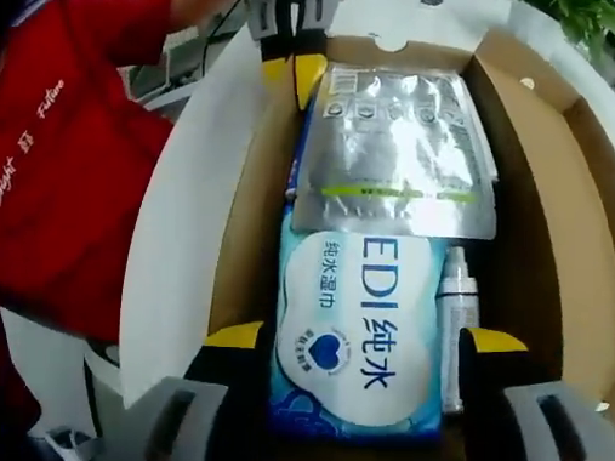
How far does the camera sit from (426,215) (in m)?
0.13

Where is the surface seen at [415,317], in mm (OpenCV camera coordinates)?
(49, 42, 107)

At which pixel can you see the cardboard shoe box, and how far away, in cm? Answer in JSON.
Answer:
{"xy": [554, 187], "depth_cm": 10.0}

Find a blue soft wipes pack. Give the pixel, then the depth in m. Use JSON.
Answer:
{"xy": [360, 284], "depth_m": 0.117}

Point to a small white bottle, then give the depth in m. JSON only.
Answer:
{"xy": [457, 320], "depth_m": 0.102}

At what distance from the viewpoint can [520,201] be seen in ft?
0.35

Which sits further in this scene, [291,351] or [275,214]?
[275,214]

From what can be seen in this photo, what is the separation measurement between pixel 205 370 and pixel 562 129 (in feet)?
1.11

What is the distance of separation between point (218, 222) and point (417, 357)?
186 mm

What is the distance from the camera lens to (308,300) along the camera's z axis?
118 mm

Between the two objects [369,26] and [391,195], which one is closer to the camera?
[391,195]

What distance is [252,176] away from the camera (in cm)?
13.1

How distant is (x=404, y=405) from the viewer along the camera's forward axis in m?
0.09

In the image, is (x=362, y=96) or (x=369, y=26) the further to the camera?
(x=369, y=26)

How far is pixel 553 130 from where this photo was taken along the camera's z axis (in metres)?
0.14

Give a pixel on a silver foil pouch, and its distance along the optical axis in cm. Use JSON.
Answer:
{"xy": [397, 138], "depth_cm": 14.8}

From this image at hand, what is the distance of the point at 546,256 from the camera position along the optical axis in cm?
8.4

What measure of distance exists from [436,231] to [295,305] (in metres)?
0.08

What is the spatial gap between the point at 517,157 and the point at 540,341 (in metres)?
0.11

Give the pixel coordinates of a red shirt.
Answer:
(57, 163)

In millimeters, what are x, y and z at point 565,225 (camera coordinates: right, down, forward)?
(146, 0, 90)

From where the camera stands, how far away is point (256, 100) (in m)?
0.28
